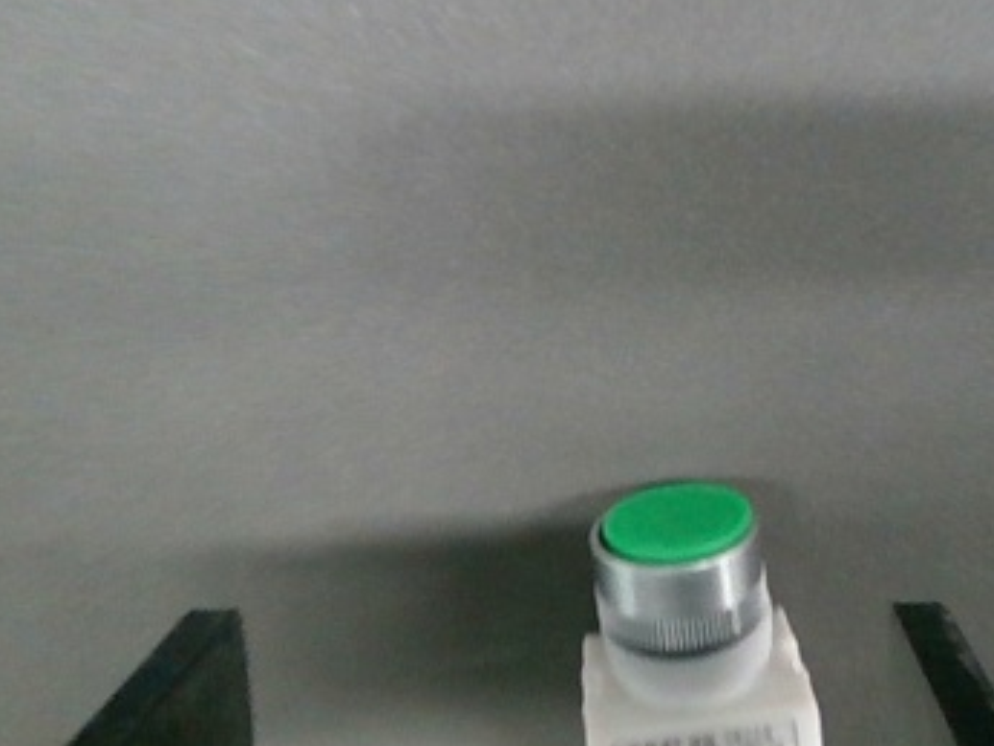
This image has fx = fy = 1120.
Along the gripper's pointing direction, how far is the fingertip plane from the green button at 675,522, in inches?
0.5 in
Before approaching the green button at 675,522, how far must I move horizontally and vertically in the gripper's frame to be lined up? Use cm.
right 1.5 cm, then up 2.0 cm
